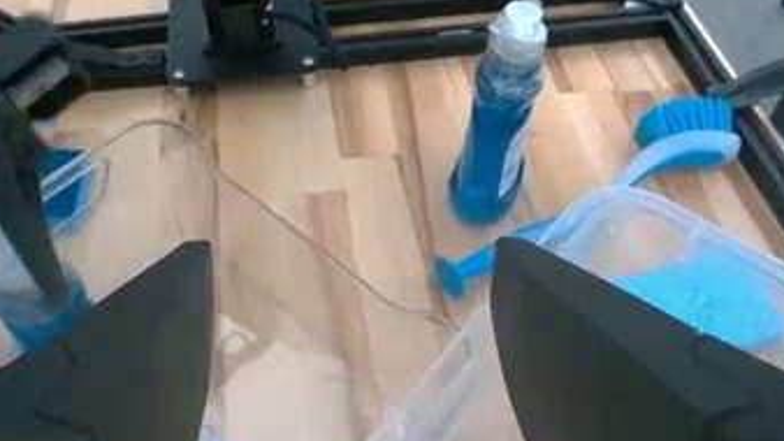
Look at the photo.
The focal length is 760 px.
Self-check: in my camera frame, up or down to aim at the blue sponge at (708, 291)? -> down
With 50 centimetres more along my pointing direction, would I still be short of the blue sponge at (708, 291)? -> No
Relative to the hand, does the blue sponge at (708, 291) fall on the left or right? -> right
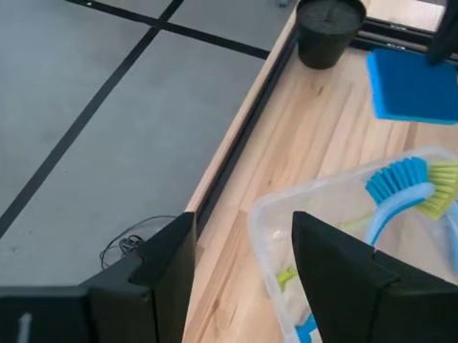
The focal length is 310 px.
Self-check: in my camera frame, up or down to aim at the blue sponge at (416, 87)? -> up
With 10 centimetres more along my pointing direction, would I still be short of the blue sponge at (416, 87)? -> Yes
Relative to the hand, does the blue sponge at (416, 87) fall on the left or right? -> right
